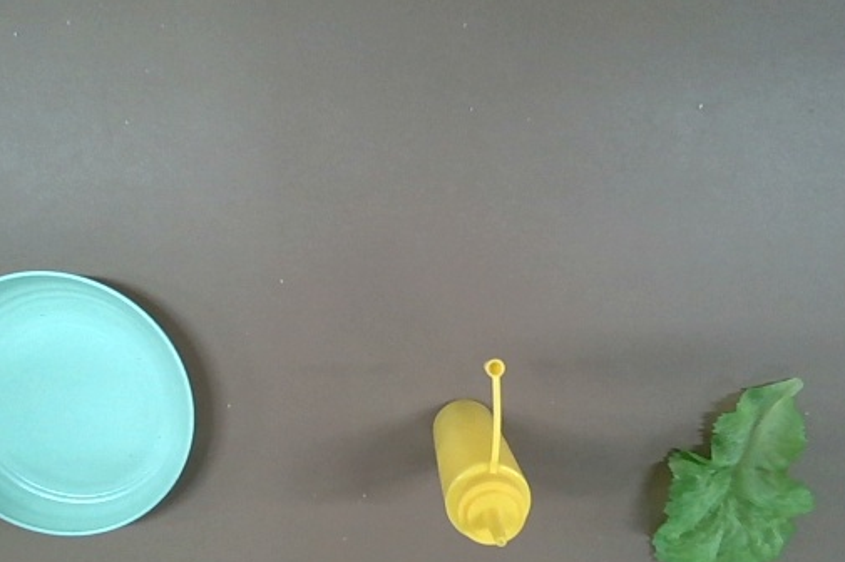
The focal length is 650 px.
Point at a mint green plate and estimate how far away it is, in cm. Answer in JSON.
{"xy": [56, 388], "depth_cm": 48.2}
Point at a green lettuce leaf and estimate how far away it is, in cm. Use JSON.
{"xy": [735, 500], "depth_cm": 50.3}
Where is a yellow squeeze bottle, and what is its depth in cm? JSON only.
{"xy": [486, 489], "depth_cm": 34.9}
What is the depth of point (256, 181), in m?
0.454
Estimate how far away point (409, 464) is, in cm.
50.2
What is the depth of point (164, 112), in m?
0.443
